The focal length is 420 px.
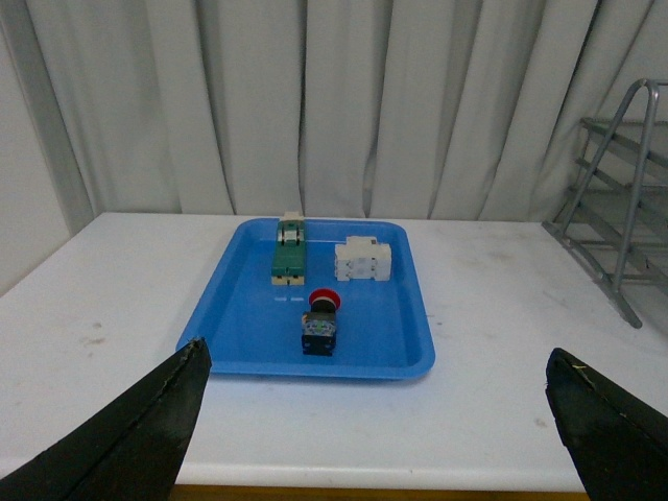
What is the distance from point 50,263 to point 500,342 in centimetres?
64.8

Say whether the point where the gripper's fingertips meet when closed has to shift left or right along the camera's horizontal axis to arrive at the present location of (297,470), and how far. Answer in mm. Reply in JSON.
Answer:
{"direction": "left", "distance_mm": 39}

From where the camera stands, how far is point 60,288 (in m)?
0.572

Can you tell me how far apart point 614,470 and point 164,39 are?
681mm

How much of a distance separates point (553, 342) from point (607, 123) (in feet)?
1.229

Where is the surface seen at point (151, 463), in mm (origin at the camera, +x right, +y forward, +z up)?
(-34, 76, -38)

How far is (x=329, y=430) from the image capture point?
383 millimetres

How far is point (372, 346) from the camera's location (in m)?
0.477

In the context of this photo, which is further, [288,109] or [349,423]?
[288,109]

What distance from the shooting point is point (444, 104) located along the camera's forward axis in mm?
638

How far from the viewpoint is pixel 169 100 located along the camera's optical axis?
63.2 cm

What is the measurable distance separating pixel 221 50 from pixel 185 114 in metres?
0.115

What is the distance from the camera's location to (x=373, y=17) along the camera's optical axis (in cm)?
57.0

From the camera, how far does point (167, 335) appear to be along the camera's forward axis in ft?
1.607

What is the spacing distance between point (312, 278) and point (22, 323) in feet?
1.207

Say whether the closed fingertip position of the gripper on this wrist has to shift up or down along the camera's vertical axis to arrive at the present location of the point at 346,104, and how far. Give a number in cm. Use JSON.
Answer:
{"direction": "up", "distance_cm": 25.2}

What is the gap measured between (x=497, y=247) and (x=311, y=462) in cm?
46.6

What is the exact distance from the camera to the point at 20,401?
408 mm

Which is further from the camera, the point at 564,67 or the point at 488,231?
the point at 488,231

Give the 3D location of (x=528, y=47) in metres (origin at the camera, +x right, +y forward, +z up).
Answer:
(0.283, 0.599, 0.304)

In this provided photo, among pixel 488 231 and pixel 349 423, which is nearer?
pixel 349 423

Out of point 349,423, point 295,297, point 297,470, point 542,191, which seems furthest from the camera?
point 542,191

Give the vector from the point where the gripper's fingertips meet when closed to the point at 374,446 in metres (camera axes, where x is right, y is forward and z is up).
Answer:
(0.027, 0.267, -0.147)

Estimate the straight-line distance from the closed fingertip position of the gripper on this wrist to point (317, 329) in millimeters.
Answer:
359

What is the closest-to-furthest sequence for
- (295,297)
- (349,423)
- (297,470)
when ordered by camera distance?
1. (297,470)
2. (349,423)
3. (295,297)

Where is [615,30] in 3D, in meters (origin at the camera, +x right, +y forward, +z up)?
(0.390, 0.572, 0.313)

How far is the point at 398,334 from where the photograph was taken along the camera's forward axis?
0.494 metres
